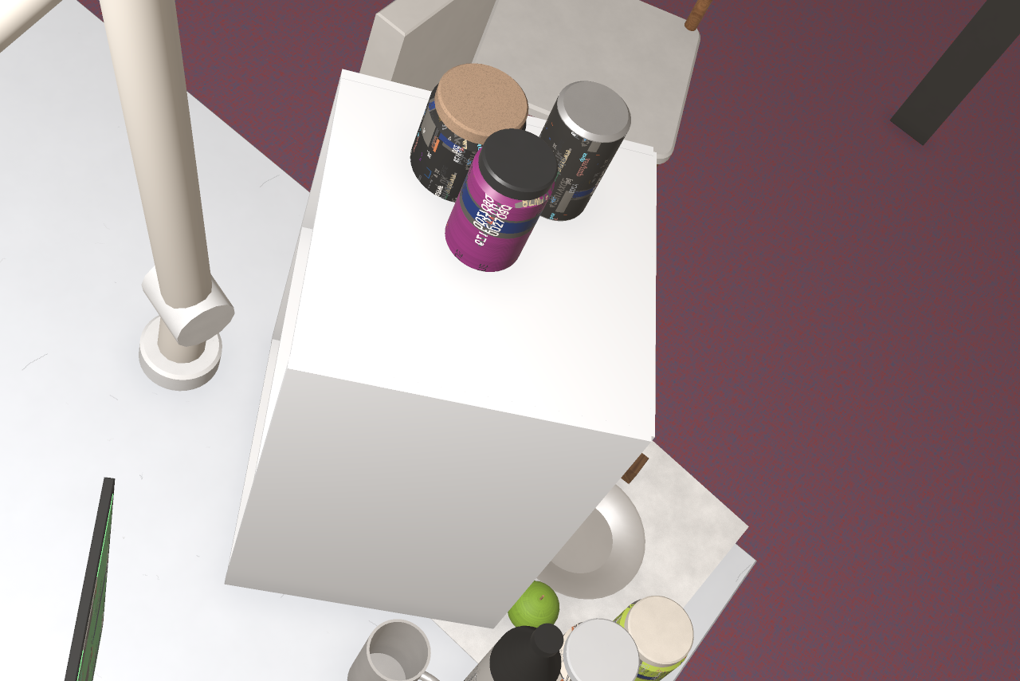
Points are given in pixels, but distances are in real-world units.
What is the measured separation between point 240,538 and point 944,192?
2.654 metres

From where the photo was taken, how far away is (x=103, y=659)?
135.3 cm

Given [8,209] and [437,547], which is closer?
[437,547]

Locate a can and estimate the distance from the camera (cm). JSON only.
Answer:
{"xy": [582, 143], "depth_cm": 108.9}

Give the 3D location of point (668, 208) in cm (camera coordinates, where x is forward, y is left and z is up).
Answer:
(316.5, -38.3, 31.9)

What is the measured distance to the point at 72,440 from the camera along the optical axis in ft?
4.800

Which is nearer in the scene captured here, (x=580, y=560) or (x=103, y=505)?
(x=103, y=505)

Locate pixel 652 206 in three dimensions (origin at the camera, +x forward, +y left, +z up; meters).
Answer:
(1.227, -0.134, 0.126)

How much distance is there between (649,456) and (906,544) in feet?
4.629

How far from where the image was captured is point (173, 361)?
4.951 feet

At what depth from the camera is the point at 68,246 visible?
158.6 cm

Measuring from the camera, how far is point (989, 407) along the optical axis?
3135mm

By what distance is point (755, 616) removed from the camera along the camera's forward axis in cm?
266.5

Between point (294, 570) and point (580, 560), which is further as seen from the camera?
point (580, 560)

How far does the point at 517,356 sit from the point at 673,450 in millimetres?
1766

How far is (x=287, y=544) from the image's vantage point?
4.342ft

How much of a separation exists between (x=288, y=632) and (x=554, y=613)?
29.5 cm

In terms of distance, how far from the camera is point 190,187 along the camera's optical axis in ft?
3.970
